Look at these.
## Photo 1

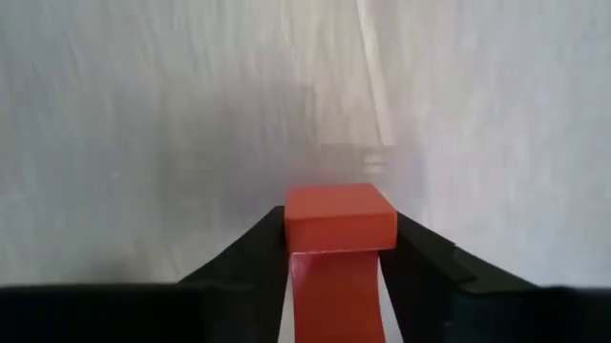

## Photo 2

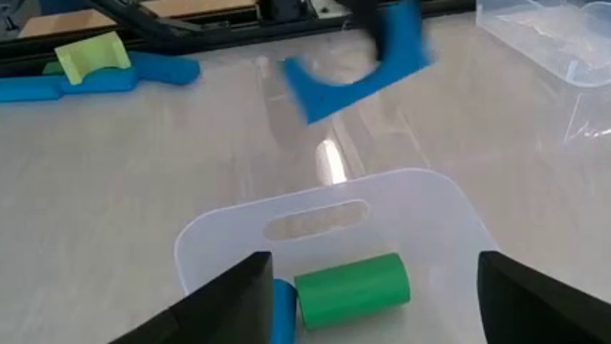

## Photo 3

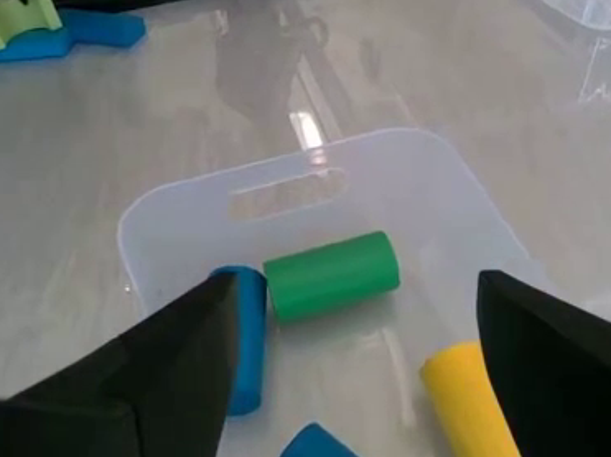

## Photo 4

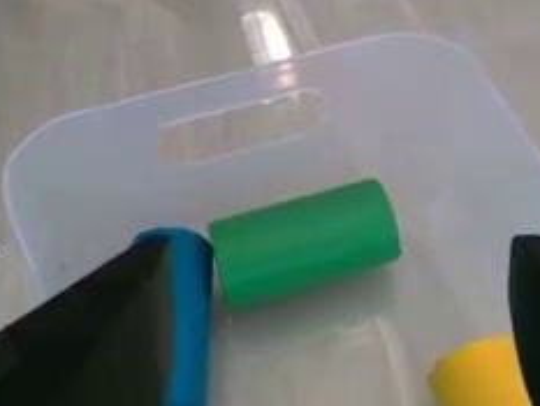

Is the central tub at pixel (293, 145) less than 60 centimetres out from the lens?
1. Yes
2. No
1
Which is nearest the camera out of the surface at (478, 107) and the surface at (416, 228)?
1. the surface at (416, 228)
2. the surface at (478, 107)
2
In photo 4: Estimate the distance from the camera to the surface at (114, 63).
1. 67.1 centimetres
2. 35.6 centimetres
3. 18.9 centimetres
2
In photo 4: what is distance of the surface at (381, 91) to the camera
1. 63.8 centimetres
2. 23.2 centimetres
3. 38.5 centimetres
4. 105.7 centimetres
2
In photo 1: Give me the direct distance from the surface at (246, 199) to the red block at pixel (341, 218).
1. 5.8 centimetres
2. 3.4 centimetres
1
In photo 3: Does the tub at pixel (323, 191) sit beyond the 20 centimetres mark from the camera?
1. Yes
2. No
1
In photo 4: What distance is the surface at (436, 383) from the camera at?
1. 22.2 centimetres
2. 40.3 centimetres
1
